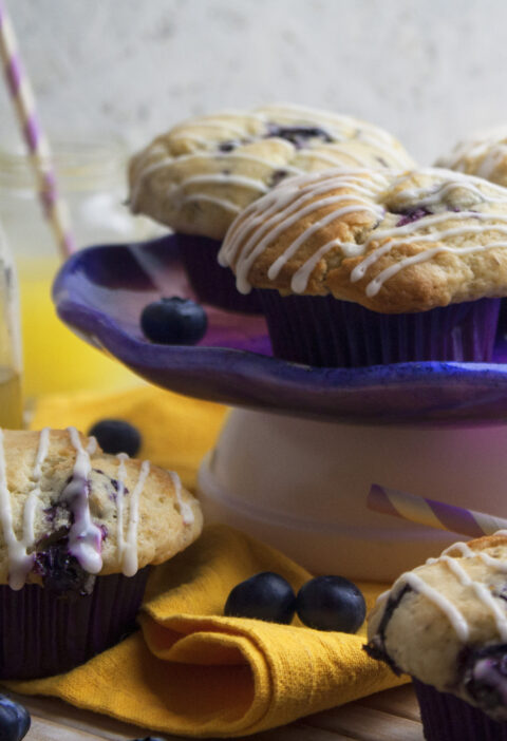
Ignore everything else; how wide is the blueberry muffin at (x=243, y=174)? In cm, please. Answer in JSON. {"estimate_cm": 7.5}
From the image, estimate how long the fresh blueberry at (x=262, y=599) really is. In cm, please. Answer in JSON. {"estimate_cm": 1.7}
How long would the purple cupcake liner at (x=376, y=330) be if I held it up to a ruler? In cm, please. Answer in JSON. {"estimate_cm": 5.9}
How far away does the fresh blueberry at (x=262, y=599) sit from the point where this was shot? In cm, please. Answer in JSON. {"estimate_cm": 39.2}
Work out how far the blueberry muffin at (x=243, y=174) is from the fresh blueberry at (x=262, y=599). In cm, please. Answer in JSON. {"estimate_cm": 13.1}
